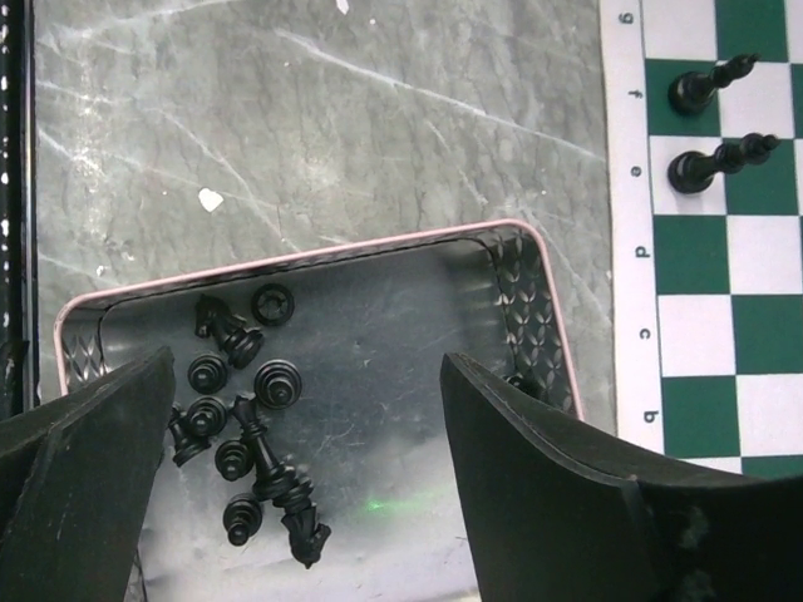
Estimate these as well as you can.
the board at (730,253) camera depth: 9.9 in
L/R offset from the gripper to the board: right 7.7 in
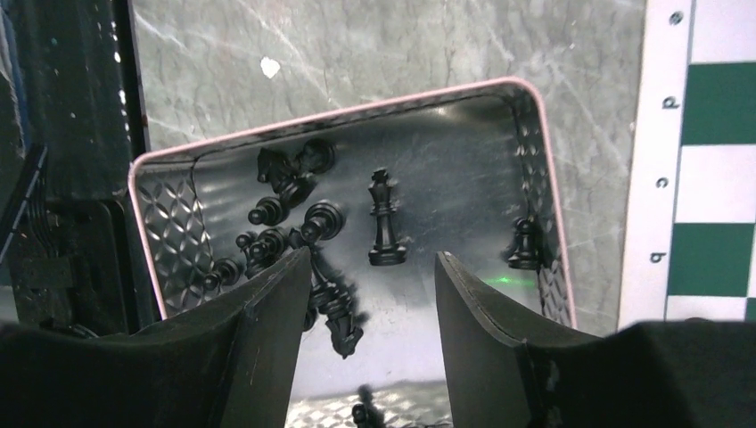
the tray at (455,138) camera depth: 7.5 in
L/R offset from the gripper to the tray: right 1.6 in
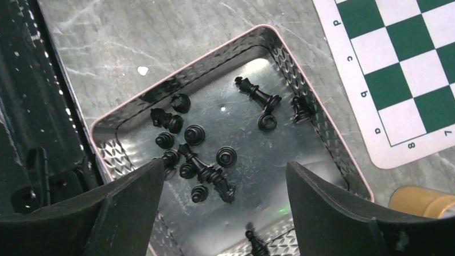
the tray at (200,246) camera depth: 9.5 in
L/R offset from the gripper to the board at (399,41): right 6.6 in
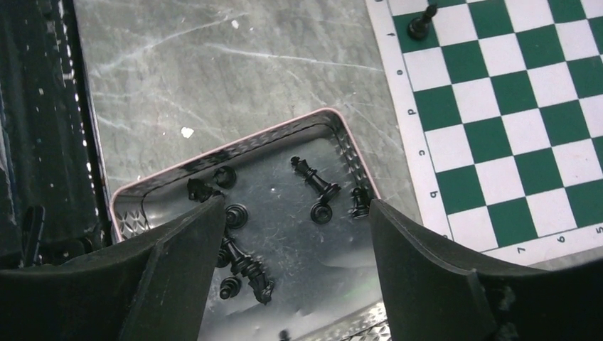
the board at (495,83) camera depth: 11.0 in
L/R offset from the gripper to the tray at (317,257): right 0.6 in
